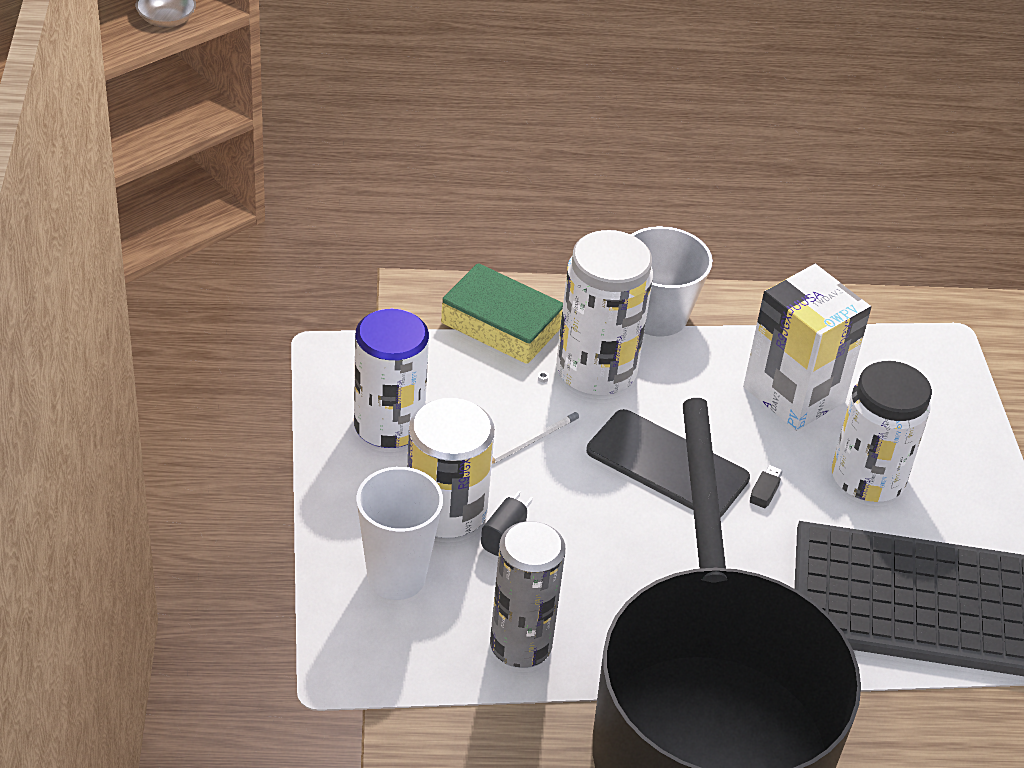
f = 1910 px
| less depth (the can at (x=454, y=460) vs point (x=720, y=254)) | The can at (x=454, y=460). |
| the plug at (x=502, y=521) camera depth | 5.5ft. |
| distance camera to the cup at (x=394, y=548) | 5.2ft. |
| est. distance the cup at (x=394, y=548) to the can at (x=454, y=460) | 0.3ft. |
